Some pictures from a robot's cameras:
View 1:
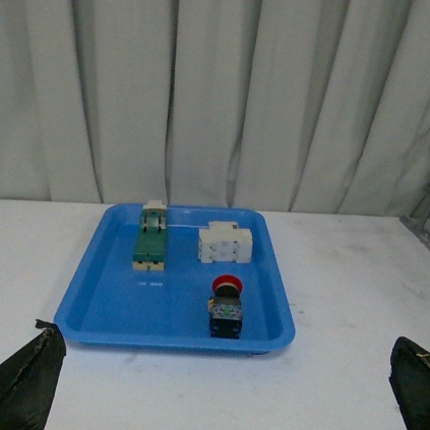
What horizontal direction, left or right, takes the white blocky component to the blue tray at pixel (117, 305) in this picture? Left
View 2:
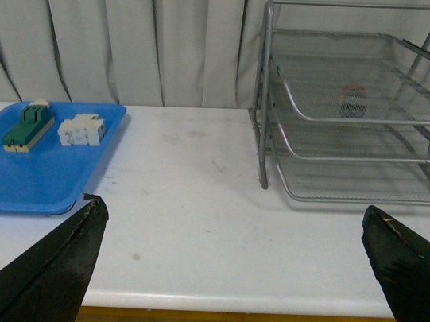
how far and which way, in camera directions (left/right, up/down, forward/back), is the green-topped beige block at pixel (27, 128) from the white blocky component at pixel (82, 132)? Left 108 millimeters; up 8 millimeters; forward 9 millimeters
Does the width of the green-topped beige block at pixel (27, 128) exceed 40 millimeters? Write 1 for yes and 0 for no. 1
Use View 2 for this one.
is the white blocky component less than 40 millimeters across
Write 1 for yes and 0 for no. 0
